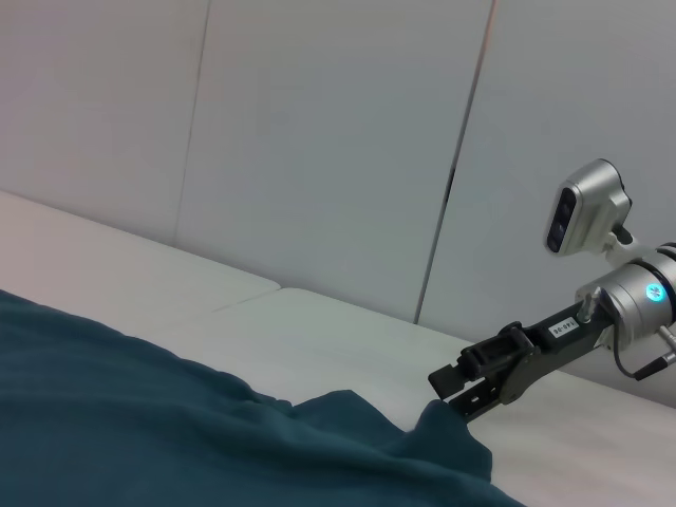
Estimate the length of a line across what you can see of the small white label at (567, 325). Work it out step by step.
True span ~ 2.3 cm
Endpoints: (552, 333), (576, 321)
Span in pixels = sqrt((576 - 552)**2 + (333 - 321)**2) = 27 px
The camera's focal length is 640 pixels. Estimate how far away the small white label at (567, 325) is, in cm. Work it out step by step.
Depth = focal length * true span / span in pixels = 640 * 2.3 / 27 = 54.5 cm
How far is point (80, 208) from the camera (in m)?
1.039
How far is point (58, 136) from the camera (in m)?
1.034
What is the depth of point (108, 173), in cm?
101.3
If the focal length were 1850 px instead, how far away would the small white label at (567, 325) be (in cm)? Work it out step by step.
Depth = focal length * true span / span in pixels = 1850 * 2.3 / 27 = 157.6 cm
